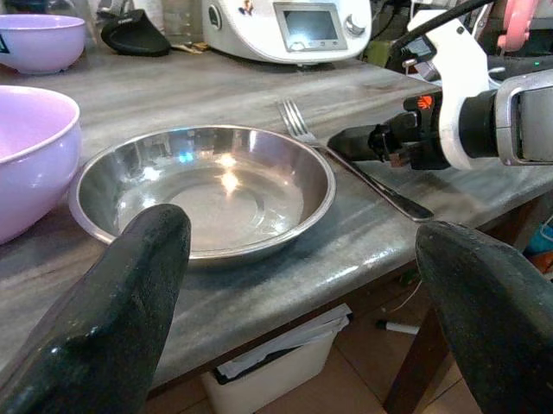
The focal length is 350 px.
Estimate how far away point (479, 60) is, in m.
0.236
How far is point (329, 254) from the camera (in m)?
0.211
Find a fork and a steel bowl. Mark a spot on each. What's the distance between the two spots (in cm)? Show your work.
Fork: at (292, 118), depth ≈ 38.9 cm
Steel bowl: at (252, 189), depth ≈ 25.9 cm
Difference across the image ≈ 9.2 cm
Depth difference = 38.9 - 25.9 = 13.0 cm
Distance = √(difference across the image² + depth difference²) = √(9.2² + 13.0²) = 15.9 cm
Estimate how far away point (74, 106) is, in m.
0.218
